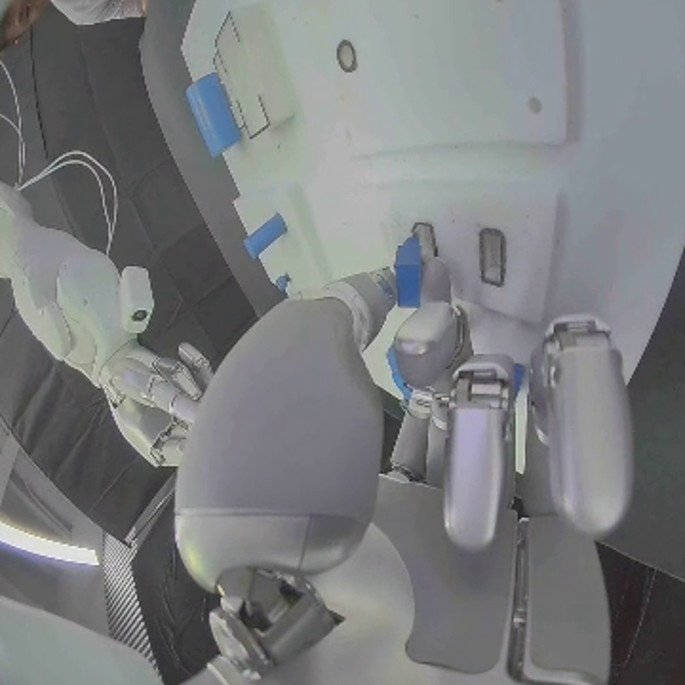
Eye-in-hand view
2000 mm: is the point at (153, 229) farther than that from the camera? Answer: no
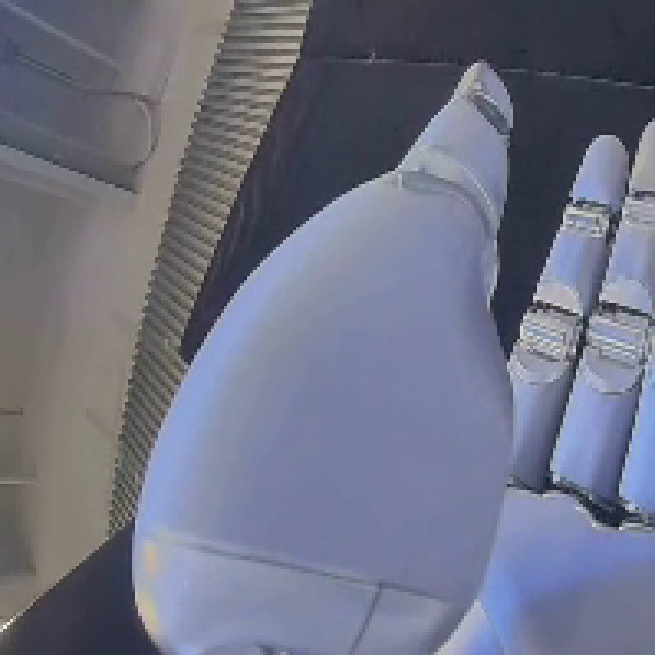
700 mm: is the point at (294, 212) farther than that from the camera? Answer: yes
